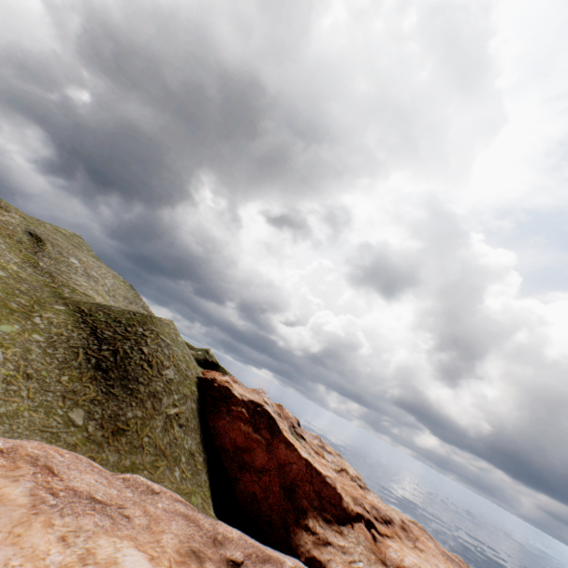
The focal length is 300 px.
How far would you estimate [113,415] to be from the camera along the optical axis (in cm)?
2576

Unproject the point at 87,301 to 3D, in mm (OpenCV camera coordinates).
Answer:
(-25692, 2361, 39440)

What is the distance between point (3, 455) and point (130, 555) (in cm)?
856

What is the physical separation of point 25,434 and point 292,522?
2547 cm

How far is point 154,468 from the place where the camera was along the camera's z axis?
24.9m

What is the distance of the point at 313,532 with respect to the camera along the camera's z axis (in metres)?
31.1

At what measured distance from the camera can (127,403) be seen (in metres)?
27.4

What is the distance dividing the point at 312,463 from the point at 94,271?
5453 centimetres

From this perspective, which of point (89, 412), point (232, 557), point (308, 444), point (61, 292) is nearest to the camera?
point (232, 557)

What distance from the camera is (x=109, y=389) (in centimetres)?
2747

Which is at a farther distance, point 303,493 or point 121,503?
point 303,493

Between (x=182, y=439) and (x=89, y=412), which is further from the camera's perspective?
(x=182, y=439)

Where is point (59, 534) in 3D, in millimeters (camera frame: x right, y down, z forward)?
(-10564, 11802, 14382)

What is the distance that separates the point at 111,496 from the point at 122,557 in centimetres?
439

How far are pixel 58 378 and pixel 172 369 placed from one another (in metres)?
11.4

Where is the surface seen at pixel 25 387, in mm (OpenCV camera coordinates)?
(-19091, 7695, 22453)

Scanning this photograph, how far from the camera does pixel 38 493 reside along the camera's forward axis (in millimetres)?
15564

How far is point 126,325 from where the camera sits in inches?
1405

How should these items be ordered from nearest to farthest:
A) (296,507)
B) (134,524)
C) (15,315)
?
(134,524), (15,315), (296,507)

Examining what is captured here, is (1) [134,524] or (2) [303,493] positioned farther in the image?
(2) [303,493]

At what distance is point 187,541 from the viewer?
1870 cm

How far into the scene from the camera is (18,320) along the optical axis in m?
27.6

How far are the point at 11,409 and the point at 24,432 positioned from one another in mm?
1968
